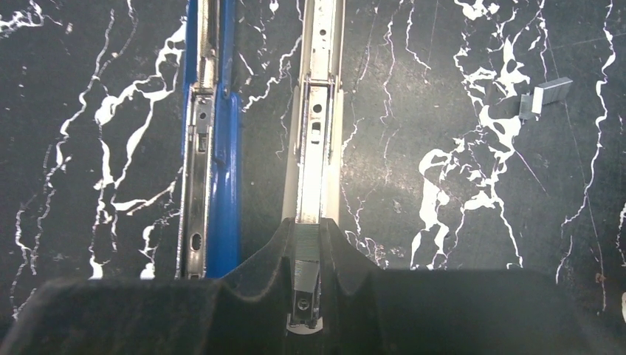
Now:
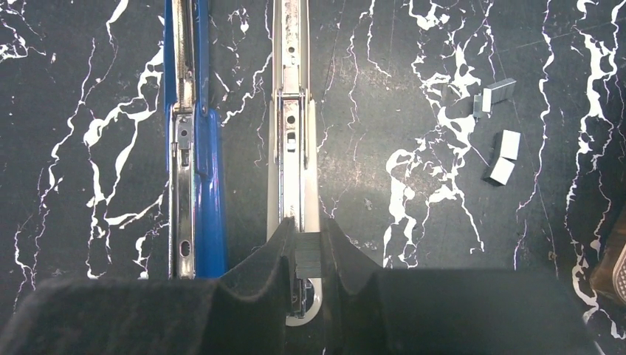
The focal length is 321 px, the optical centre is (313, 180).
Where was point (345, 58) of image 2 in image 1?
[382, 46]
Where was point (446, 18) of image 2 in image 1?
[495, 7]
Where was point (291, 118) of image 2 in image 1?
[318, 107]
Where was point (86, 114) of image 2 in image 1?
[100, 90]
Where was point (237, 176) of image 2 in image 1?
[256, 167]
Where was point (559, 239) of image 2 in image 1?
[609, 261]
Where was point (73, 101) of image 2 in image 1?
[87, 76]
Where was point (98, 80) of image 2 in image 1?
[114, 55]
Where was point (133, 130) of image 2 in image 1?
[148, 110]
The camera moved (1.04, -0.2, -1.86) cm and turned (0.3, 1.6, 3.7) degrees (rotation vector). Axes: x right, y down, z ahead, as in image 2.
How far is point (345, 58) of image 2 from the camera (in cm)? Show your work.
Same point in image 1: (382, 46)
Lens distortion: small
Corrected for the turn = (382, 46) rotated by (-0.3, -1.6, -3.7) degrees = (364, 45)
Parallax in x = 364 − 345 = 19 px
Pixels from centre = 364 − 313 = 51 px
Depth = (focal length × move right − pixels from centre × move ahead) ÷ parallax = (321 × 1.04 − 51 × (-1.86)) ÷ 19 = (333.84 − (-94.86)) ÷ 19 = 428.7 ÷ 19 = 22.6 cm
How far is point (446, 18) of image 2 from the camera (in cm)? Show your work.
Same point in image 1: (495, 7)
Lens distortion: small
Corrected for the turn = (495, 7) rotated by (-0.3, -1.6, -3.7) degrees = (472, 1)
Parallax in x = 472 − 446 = 26 px
Pixels from centre = 472 − 313 = 159 px
Depth = (focal length × move right − pixels from centre × move ahead) ÷ parallax = (321 × 1.04 − 159 × (-1.86)) ÷ 26 = (333.84 − (-295.74)) ÷ 26 = 629.58 ÷ 26 = 24.2 cm
